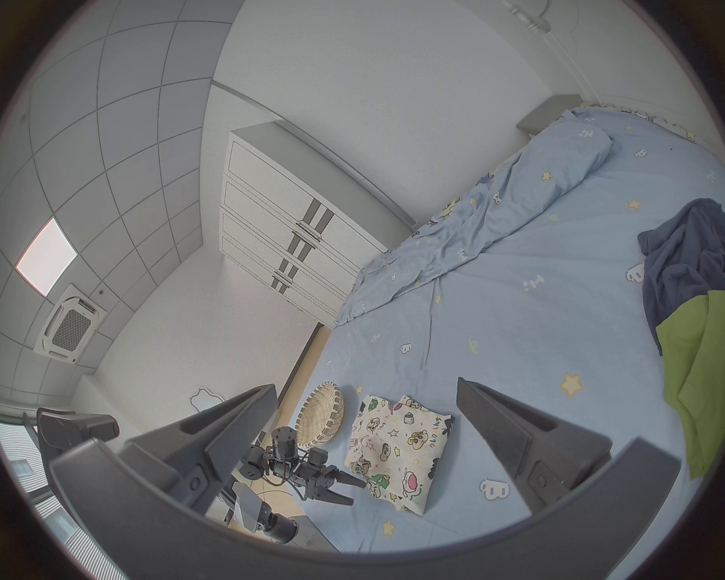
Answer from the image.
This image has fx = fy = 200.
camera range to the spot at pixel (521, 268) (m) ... 0.4
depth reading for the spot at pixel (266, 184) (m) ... 1.3
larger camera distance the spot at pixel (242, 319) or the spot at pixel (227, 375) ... spot at pixel (242, 319)
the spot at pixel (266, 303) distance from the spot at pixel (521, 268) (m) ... 3.9
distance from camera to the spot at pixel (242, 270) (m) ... 3.5
